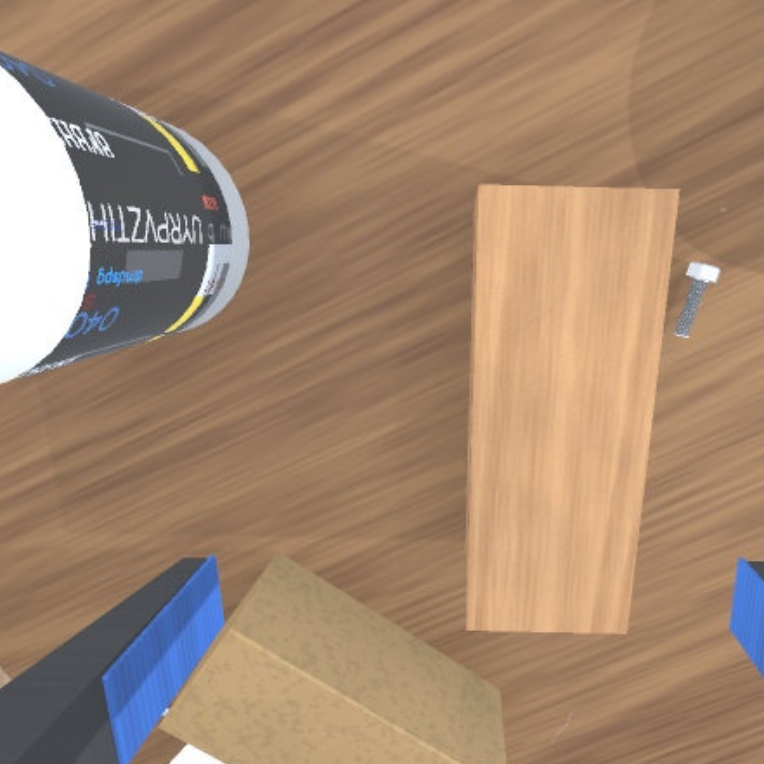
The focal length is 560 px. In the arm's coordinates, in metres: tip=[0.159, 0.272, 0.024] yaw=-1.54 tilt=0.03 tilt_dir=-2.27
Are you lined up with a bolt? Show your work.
Bolt: at (695, 293)
Spot straight below the gripper: (471, 491)
Error right in the image ≈ 0.076 m
Error up in the image ≈ 0.051 m
Image right, in the arm's axes = (cos(yaw), sin(yaw)) = (cos(-1.54), sin(-1.54)) = (0.031, -1.000)
Image up, in the arm's axes = (-sin(yaw), cos(yaw)) = (1.000, 0.031)
Move = error right × image right + error up × image up = 0.076 × (0.031, -1.000) + 0.051 × (1.000, 0.031) = (0.053, -0.074) m
New position = tip + move = (0.159, 0.272) + (0.053, -0.074) = (0.212, 0.198) m
Distance to move = √(0.053² + (-0.074)²) = 0.091 m
Lined up (within 0.02 m)? 0.091 ≥ 0.02, so no
